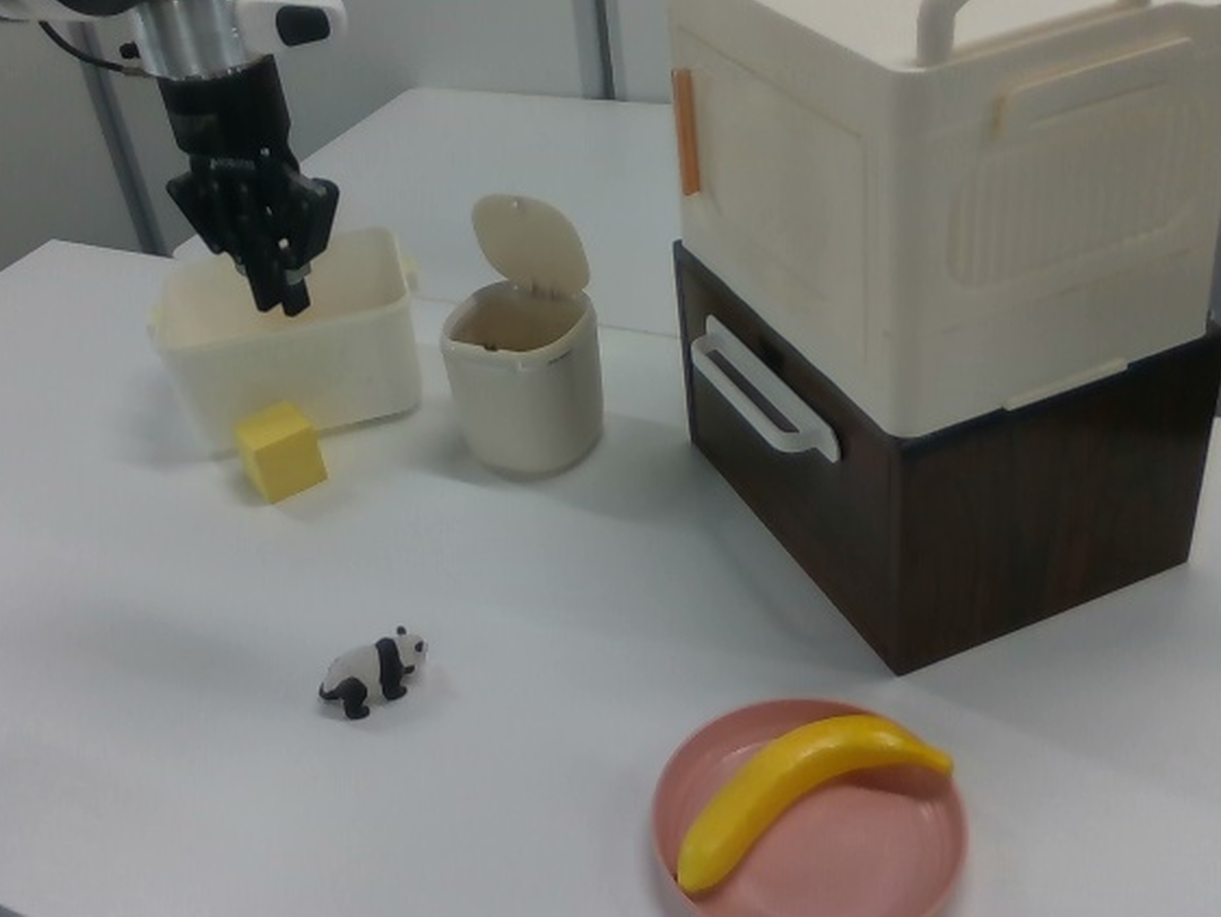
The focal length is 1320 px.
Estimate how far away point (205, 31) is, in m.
0.787
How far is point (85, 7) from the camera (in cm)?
70.7
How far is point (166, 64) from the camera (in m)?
0.799
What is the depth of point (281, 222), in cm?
88.6
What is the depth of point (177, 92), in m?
0.818
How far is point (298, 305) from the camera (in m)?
0.911
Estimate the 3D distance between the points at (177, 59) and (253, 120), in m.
0.059
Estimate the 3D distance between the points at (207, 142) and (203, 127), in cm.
1.0
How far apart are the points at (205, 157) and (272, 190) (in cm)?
4.7
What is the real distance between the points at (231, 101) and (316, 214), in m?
0.087
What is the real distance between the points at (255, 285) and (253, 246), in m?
0.027
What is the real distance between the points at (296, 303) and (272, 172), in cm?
10.1
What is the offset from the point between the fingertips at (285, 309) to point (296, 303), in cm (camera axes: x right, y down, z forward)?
1.2, -0.3, -2.0
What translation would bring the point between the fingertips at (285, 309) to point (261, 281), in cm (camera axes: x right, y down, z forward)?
-1.5, -1.9, -0.8
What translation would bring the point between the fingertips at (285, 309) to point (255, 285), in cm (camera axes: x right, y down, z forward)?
-1.9, -1.6, -1.3
